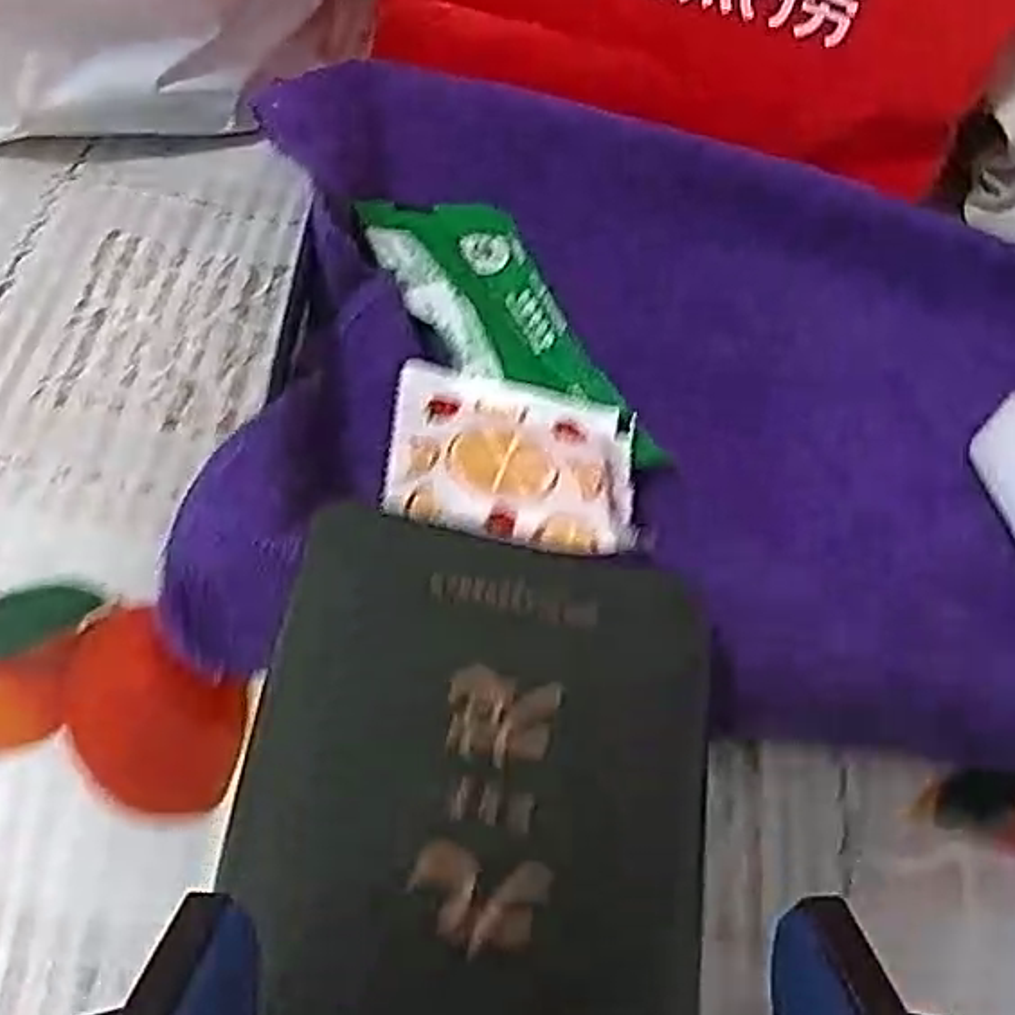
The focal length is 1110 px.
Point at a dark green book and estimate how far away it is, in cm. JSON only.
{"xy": [479, 846], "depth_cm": 16.9}
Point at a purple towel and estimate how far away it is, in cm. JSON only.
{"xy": [819, 393], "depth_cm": 34.5}
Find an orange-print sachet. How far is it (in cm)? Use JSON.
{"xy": [508, 465], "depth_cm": 26.1}
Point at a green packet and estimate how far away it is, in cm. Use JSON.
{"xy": [508, 324], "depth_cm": 31.3}
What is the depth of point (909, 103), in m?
0.358
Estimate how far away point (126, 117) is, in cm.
31.1
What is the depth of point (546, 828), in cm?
17.3
